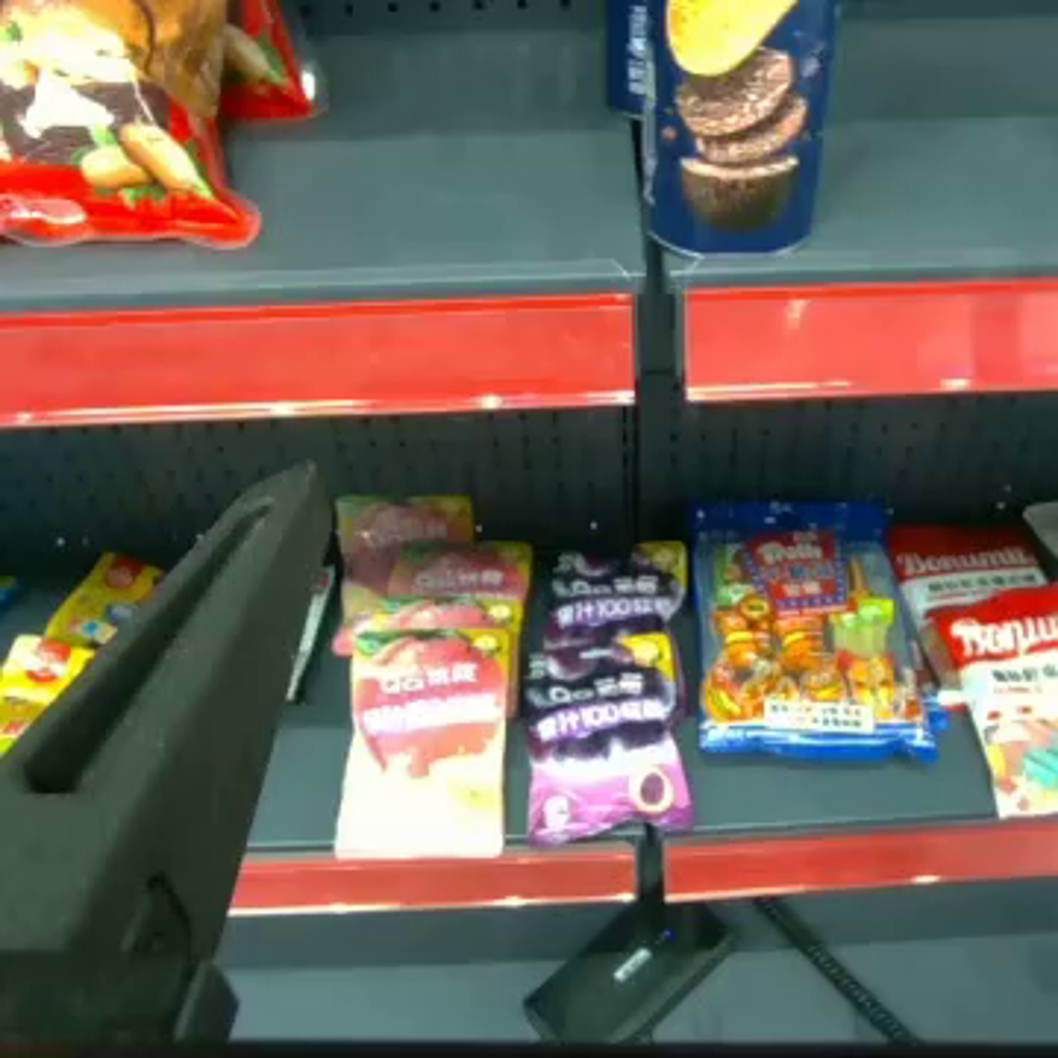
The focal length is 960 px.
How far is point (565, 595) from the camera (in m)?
0.758
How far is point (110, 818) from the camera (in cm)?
7.6
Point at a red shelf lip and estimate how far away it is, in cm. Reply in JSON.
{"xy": [480, 354], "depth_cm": 34.5}
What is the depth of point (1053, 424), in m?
0.780
